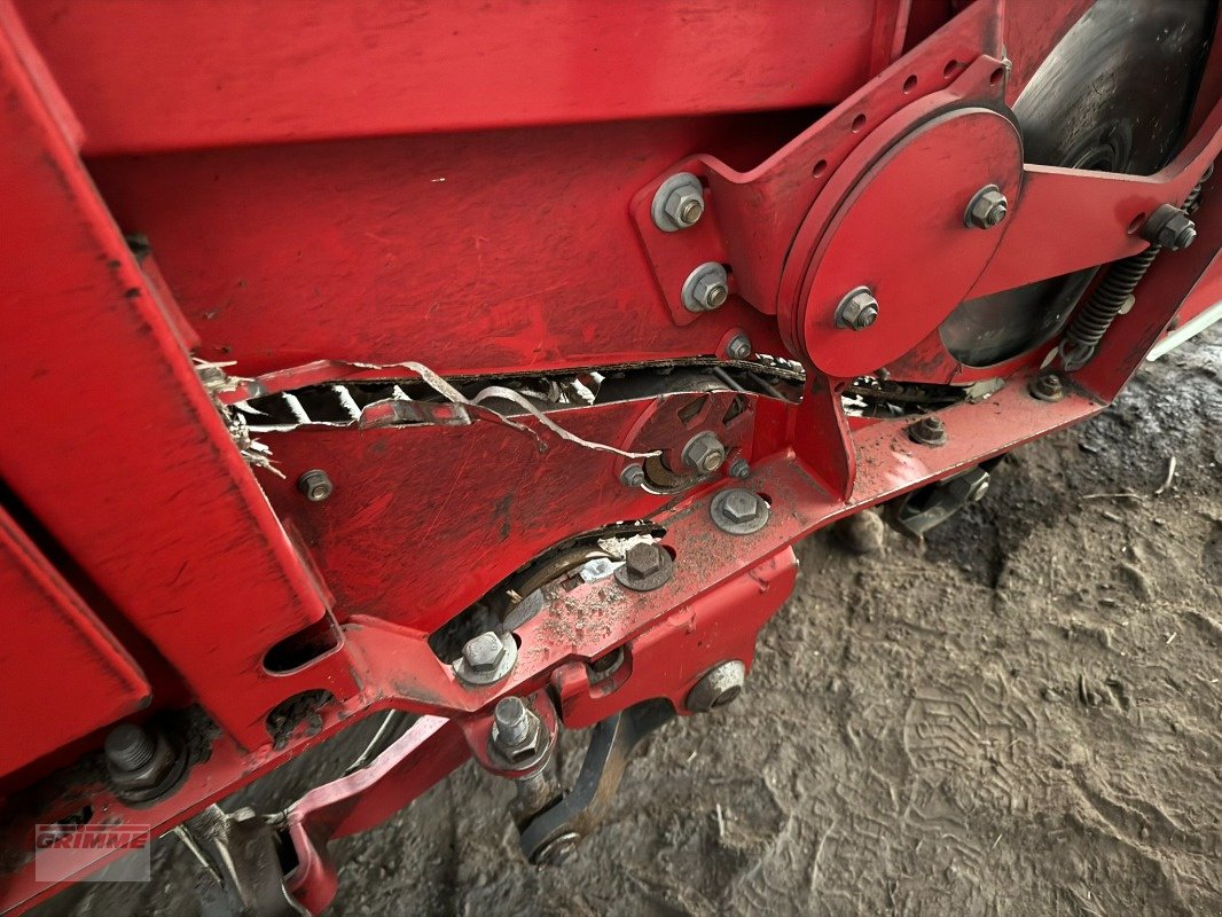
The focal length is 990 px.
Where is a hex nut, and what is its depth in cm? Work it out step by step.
Position in the image: (142, 763)
Edge pixels: (108, 734), (173, 789)
Size in pixels = √((173 − 108)² + (789 − 734)²) = 85 px
Actual size ≈ 4.9 cm
Distance = focal length × actual size ÷ size in pixels = 990 × 4.9 ÷ 85 = 57.1 cm
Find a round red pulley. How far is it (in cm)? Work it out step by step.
Position in the image: (903, 240)
Edge pixels: (811, 360), (999, 112)
Size in pixels = √((999 − 811)² + (360 − 112)²) = 311 px
Actual size ≈ 19.4 cm
Distance = focal length × actual size ÷ size in pixels = 990 × 19.4 ÷ 311 = 61.8 cm
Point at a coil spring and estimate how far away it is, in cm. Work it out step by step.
Position in the image: (1111, 296)
Edge pixels: (1062, 365), (1211, 166)
Size in pixels = √((1211 − 1062)² + (365 − 166)²) = 249 px
Actual size ≈ 22.4 cm
Distance = focal length × actual size ÷ size in pixels = 990 × 22.4 ÷ 249 = 89.1 cm
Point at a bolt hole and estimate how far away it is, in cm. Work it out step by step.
Position in the image: (303, 647)
Edge pixels: (264, 667), (338, 627)
Size in pixels = √((338 − 264)² + (667 − 627)²) = 84 px
Actual size ≈ 5.0 cm
Distance = focal length × actual size ÷ size in pixels = 990 × 5.0 ÷ 84 = 58.9 cm
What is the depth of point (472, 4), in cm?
45.2
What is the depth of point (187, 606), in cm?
48.7
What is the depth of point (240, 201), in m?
0.483
